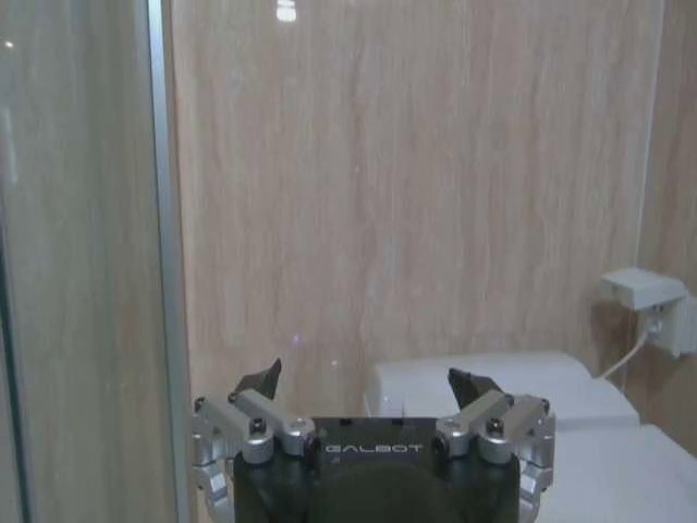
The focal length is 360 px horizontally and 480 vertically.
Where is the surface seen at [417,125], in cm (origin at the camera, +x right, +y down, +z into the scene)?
(13.6, -22.3, 74.0)

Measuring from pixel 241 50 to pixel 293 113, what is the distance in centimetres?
13.3

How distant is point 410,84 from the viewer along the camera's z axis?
730 mm

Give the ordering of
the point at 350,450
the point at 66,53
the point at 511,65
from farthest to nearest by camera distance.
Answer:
the point at 511,65, the point at 66,53, the point at 350,450

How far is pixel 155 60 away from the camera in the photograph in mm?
635

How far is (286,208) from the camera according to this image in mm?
724

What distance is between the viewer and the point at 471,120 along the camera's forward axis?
2.474 feet

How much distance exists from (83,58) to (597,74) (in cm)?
103.7

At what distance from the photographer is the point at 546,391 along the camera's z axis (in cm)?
59.6

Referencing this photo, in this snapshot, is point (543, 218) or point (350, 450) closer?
point (350, 450)

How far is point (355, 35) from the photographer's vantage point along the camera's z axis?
0.709 metres

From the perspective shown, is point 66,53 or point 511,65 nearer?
point 66,53

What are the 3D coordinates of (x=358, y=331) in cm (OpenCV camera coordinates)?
(1.3, 10.4, 77.3)

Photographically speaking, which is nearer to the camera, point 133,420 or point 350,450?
point 350,450

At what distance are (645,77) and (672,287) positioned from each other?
366 mm

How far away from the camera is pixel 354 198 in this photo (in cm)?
73.9

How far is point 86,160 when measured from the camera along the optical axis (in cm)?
61.3

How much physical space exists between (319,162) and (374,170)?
113 millimetres

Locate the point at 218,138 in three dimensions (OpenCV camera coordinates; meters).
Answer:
(-0.265, -0.191, 0.698)

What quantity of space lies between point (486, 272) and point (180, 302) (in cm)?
65.1

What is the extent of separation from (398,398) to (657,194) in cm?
71.1

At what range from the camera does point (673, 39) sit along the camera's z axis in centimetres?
76.9

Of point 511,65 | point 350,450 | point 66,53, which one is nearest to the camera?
point 350,450
